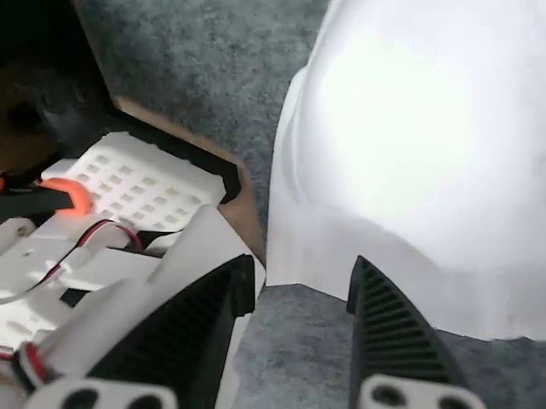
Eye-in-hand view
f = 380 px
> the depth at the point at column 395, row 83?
0.133 m.
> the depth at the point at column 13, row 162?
0.175 m.
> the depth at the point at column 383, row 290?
0.110 m.
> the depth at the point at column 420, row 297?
0.186 m.
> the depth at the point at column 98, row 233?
0.168 m.
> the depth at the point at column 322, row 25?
0.129 m.
